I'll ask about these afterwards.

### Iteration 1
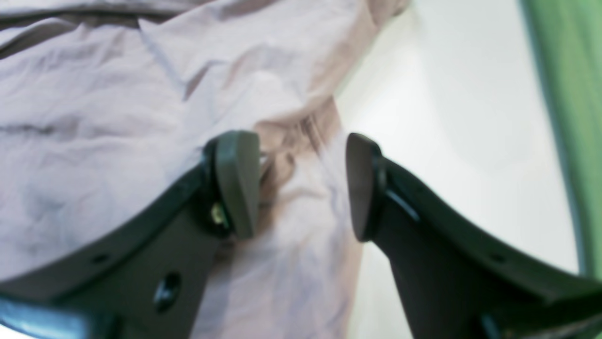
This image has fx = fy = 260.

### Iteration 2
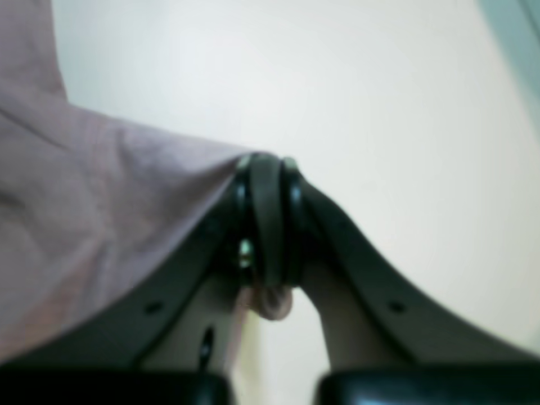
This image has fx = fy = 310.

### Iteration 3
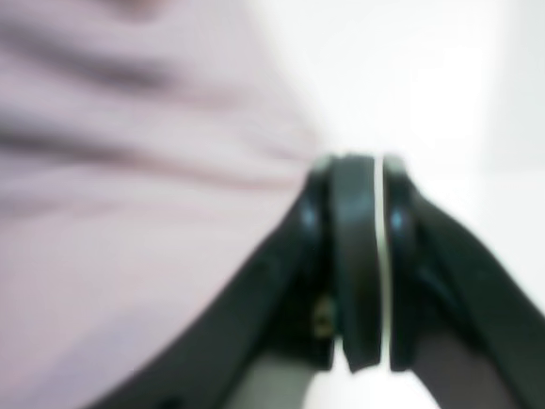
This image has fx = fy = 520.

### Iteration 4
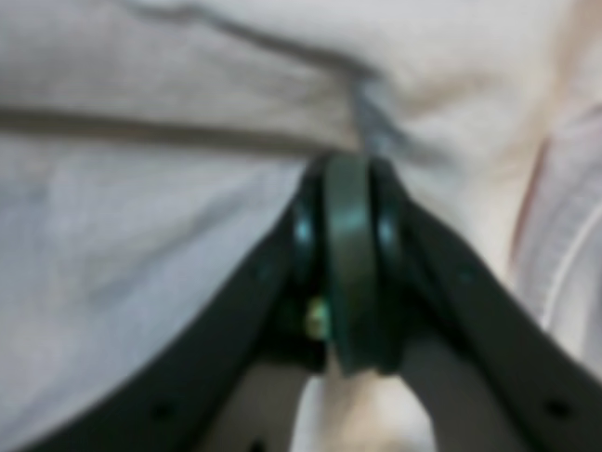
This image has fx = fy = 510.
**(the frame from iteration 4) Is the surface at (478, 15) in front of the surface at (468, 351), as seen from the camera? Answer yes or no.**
No

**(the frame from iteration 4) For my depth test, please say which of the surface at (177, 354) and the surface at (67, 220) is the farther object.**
surface at (67, 220)

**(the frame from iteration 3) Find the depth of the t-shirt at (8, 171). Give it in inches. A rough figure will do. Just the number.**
9

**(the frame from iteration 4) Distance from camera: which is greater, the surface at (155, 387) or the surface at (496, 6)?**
surface at (496, 6)

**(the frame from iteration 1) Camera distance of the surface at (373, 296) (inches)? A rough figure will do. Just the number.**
6

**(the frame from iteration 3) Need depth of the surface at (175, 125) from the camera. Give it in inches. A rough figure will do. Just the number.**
9

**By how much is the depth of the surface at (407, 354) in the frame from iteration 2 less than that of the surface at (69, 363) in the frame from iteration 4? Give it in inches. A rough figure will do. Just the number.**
3

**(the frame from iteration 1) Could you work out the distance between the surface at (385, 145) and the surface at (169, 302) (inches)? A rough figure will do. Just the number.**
7

